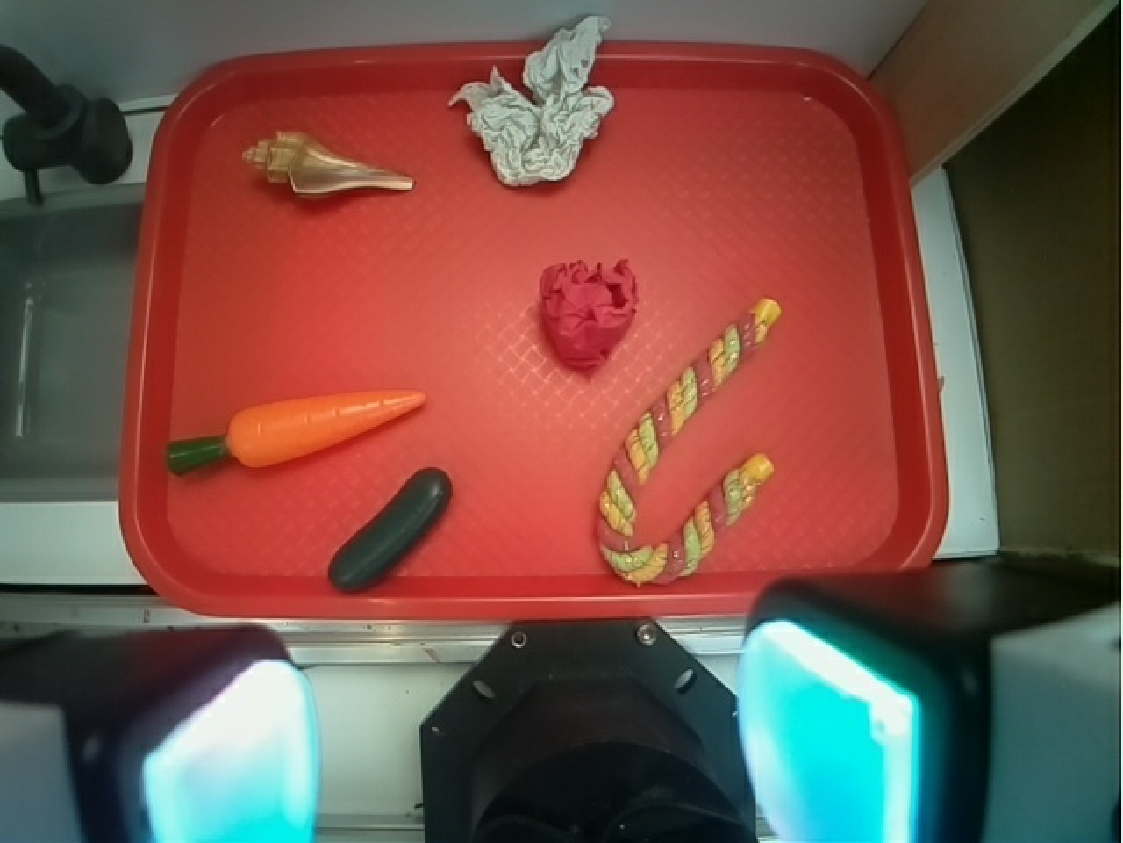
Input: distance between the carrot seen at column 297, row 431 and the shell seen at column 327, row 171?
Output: 133mm
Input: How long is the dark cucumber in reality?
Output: 72mm
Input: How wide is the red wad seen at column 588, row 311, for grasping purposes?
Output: 44mm
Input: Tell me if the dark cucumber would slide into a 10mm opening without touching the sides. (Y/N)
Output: N
